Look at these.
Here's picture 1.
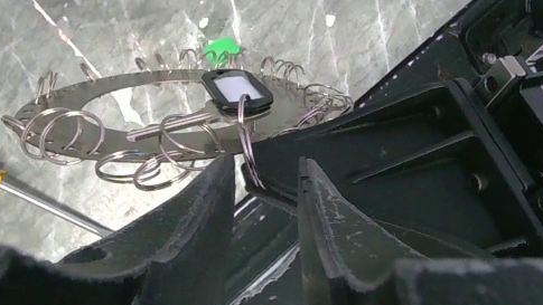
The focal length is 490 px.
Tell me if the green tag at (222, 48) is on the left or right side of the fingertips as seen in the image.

left

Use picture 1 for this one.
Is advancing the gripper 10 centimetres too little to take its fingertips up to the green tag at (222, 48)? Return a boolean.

true

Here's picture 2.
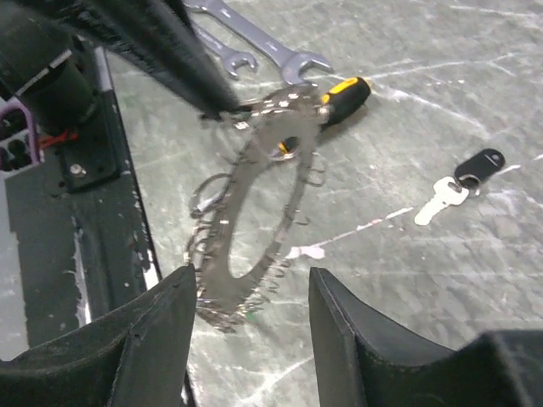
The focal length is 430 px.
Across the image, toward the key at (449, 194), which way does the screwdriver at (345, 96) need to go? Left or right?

right

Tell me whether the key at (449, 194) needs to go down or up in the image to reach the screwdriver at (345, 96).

up

